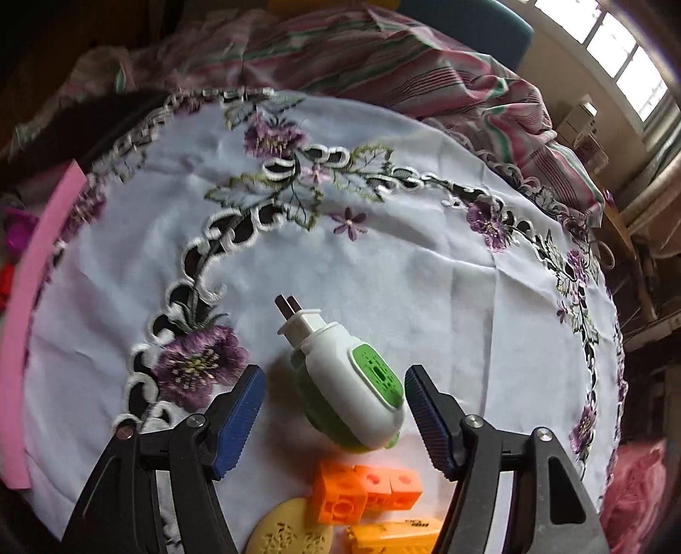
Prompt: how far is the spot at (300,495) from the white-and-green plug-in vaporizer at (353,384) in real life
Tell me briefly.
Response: Looks like 3 inches.

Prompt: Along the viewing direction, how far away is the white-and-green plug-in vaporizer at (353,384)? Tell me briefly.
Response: Approximately 4 inches.

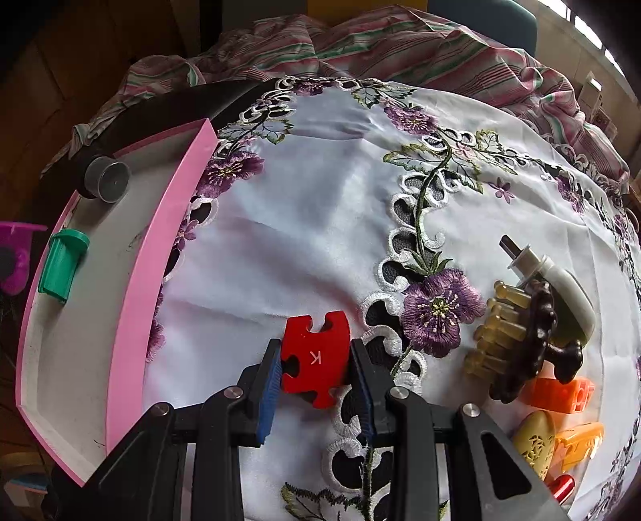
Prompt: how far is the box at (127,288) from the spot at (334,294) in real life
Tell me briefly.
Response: Looks like 4 inches.

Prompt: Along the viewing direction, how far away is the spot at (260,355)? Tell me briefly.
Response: Approximately 5 inches.

